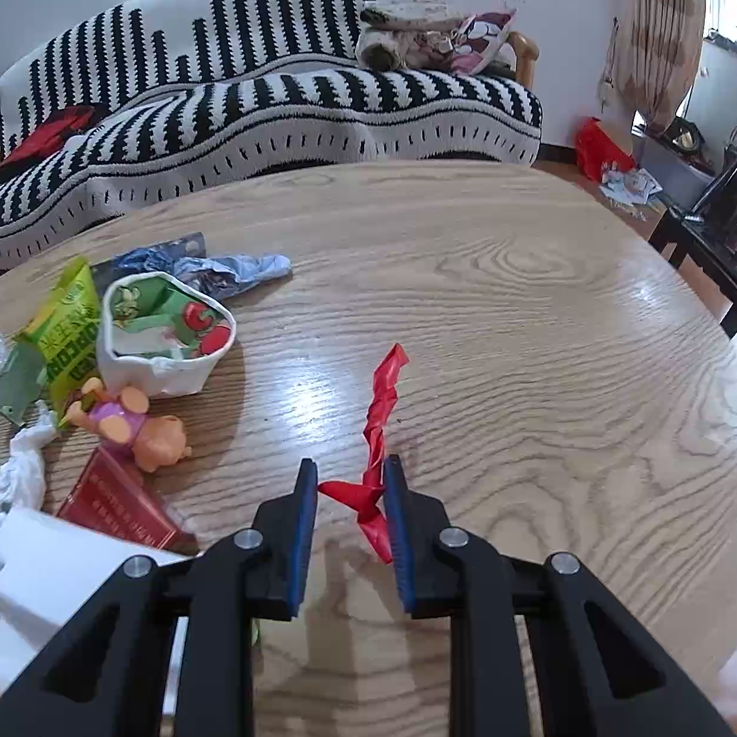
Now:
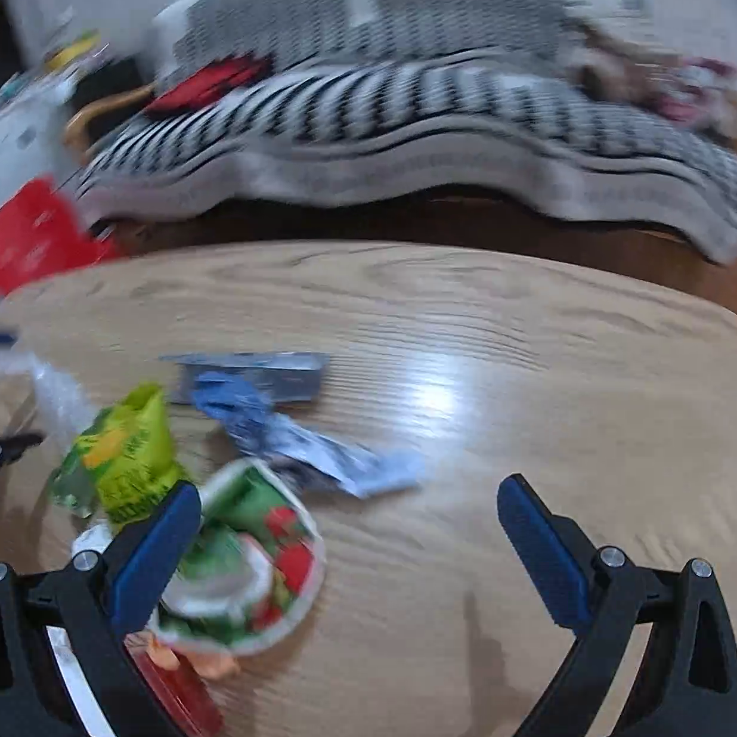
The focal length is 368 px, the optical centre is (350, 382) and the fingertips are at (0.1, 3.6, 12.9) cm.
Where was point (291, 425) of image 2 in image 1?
[190, 259]
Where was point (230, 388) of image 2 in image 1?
[140, 252]
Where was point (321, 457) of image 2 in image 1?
[216, 266]
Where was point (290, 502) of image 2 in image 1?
[199, 297]
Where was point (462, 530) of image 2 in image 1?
[336, 287]
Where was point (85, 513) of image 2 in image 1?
[21, 418]
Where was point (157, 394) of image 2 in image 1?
[85, 266]
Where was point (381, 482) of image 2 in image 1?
[266, 272]
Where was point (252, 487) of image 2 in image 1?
[168, 296]
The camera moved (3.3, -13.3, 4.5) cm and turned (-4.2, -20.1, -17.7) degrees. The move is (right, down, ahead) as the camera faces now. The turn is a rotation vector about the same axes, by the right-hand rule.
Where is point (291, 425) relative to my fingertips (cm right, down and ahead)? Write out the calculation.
In image 1: (190, 259)
Lens distortion: too large to triangulate
Estimated depth ≈ 17.7 cm
Right of the camera = (x - centre x) × depth / focal length = (291 - 350) × 17.7 / 368 = -2.8 cm
Down from the camera = (y - centre y) × depth / focal length = (425 - 382) × 17.7 / 368 = 2.1 cm
Offset = (right, down, depth) - fingertips = (-2.8, 2.1, 17.7) - (0.1, 3.6, 12.9) = (-2.9, -1.5, 4.8) cm
Would the fingertips close on that exact spot? no
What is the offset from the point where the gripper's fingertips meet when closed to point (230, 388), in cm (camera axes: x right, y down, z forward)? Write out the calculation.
In image 1: (140, 252)
Lens distortion: too large to triangulate
Estimated depth ≈ 18.1 cm
Right of the camera ≈ -6.1 cm
Down from the camera ≈ 0.3 cm
Offset = (right, down, depth) - fingertips = (-6.1, 0.3, 18.1) - (0.1, 3.6, 12.9) = (-6.2, -3.3, 5.2) cm
Would the fingertips close on that exact spot? no
